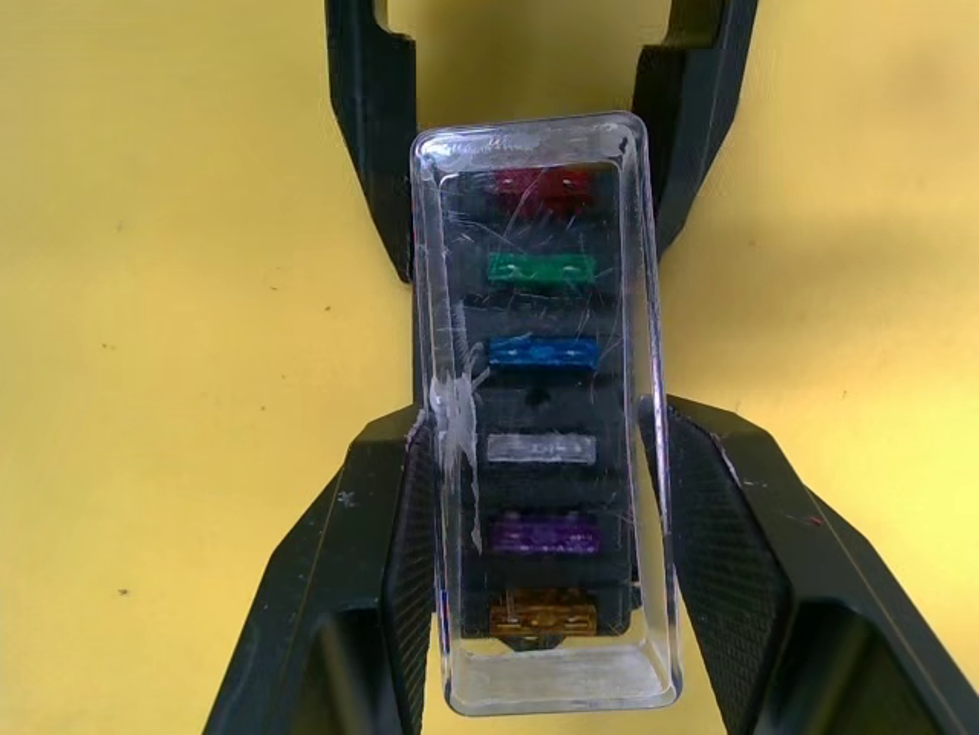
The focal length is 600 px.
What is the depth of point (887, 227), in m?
0.131
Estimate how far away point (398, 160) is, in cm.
11.6
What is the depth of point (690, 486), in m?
0.082
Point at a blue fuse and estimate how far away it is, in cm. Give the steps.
Pixel: (545, 352)
Endpoints: (488, 353), (598, 353)
Size in pixels = 598 − 488 = 110 px
Real size ≈ 1.8 cm
Depth = focal length × real size / size in pixels = 600 × 1.8 / 110 = 9.8 cm
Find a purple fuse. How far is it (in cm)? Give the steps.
Pixel: (569, 535)
Endpoints: (491, 532), (598, 534)
Size in pixels = √((598 − 491)² + (534 − 532)²) = 107 px
Real size ≈ 1.8 cm
Depth = focal length × real size / size in pixels = 600 × 1.8 / 107 = 10.1 cm
